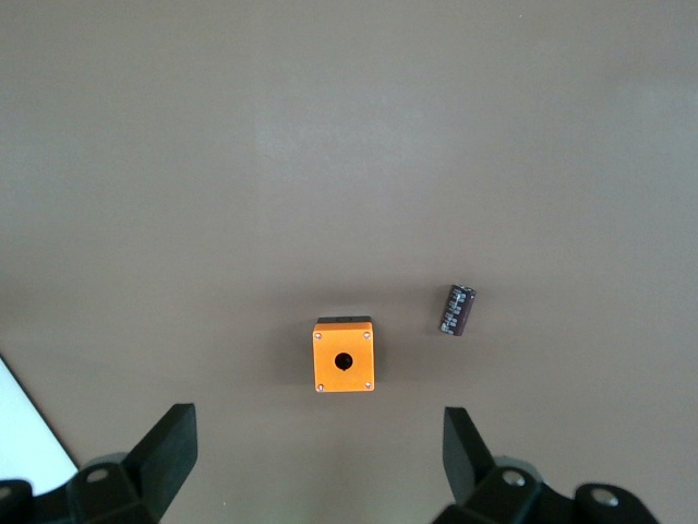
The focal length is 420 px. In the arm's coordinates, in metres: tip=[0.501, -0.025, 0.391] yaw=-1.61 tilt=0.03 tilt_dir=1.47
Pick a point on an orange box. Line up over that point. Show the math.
Orange box: pixel (343, 355)
Going straight down, the gripper lands at: (349, 274)
Error right in the image ≈ -0.007 m
Error up in the image ≈ -0.092 m
Image right, in the arm's axes = (cos(yaw), sin(yaw)) = (cos(-1.61), sin(-1.61)) = (-0.039, -0.999)
Image up, in the arm's axes = (-sin(yaw), cos(yaw)) = (0.999, -0.039)
Move = error right · image right + error up · image up = -0.007 · (-0.039, -0.999) + (-0.092) · (0.999, -0.039) = (-0.092, 0.011) m
Goal = tip + move = (0.501, -0.025) + (-0.092, 0.011) = (0.409, -0.014) m
Length of the move = √((-0.092)² + 0.011²) = 0.093 m
Lined up before moving (within 0.02 m)? 0.093 ≥ 0.02, so no
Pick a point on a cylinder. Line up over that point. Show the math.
Cylinder: pixel (457, 310)
Going straight down, the gripper lands at: (349, 274)
Error right in the image ≈ 0.138 m
Error up in the image ≈ -0.044 m
Image right, in the arm's axes = (cos(yaw), sin(yaw)) = (cos(-1.61), sin(-1.61)) = (-0.039, -0.999)
Image up, in the arm's axes = (-sin(yaw), cos(yaw)) = (0.999, -0.039)
Move = error right · image right + error up · image up = 0.138 · (-0.039, -0.999) + (-0.044) · (0.999, -0.039) = (-0.049, -0.136) m
Goal = tip + move = (0.501, -0.025) + (-0.049, -0.136) = (0.452, -0.161) m
Length of the move = √((-0.049)² + (-0.136)²) = 0.145 m
Lined up before moving (within 0.02 m)? 0.145 ≥ 0.02, so no
